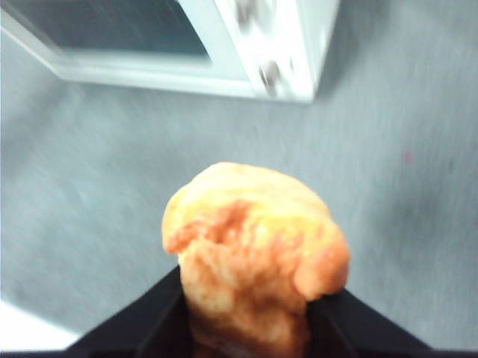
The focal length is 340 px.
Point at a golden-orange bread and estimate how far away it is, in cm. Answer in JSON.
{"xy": [255, 239], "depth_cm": 7.9}
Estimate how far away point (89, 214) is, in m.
0.402
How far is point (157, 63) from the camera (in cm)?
37.7
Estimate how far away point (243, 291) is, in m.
0.079
